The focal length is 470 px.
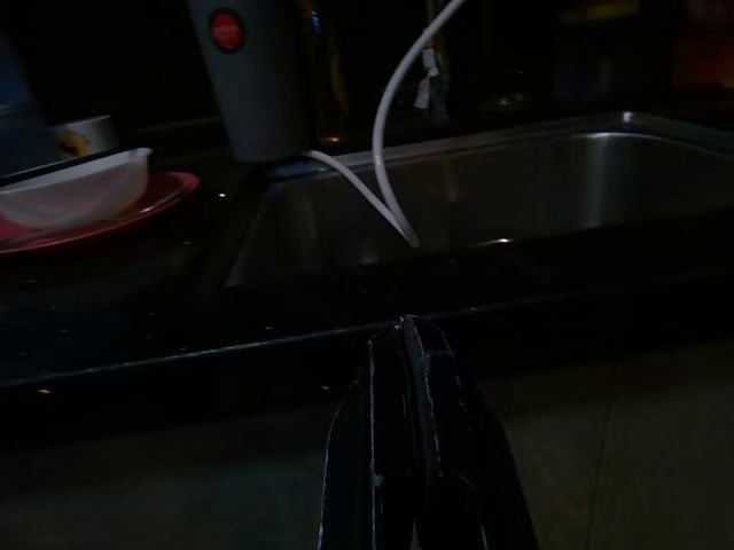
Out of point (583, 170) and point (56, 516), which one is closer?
point (56, 516)

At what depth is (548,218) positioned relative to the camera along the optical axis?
2.196 ft

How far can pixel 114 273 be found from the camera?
1.013 ft

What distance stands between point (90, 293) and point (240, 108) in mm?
362

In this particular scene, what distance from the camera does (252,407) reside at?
0.698 ft

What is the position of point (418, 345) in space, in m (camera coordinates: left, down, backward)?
(-0.010, 0.015, -0.089)

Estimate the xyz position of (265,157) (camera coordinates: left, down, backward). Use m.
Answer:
(0.132, -0.140, -0.597)

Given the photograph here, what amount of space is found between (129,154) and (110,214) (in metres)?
0.099

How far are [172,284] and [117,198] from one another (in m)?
0.200

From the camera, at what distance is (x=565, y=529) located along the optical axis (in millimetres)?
304

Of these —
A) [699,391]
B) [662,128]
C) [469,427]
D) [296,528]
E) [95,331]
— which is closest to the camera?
[469,427]

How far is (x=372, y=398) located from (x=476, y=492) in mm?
22

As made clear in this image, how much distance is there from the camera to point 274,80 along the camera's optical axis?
563mm

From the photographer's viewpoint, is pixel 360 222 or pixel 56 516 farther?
pixel 360 222

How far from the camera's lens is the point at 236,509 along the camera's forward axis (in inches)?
11.06

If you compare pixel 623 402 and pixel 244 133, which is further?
pixel 244 133

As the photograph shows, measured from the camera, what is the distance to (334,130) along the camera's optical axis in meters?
0.652

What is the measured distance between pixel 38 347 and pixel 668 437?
354 mm

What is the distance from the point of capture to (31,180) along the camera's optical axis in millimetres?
447

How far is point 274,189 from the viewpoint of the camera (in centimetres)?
60.0

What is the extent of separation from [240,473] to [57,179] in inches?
14.39

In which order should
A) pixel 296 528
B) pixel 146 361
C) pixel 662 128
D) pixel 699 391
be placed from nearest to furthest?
pixel 146 361 < pixel 699 391 < pixel 296 528 < pixel 662 128

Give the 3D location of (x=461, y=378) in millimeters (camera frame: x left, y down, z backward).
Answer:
(-17, 20, -81)
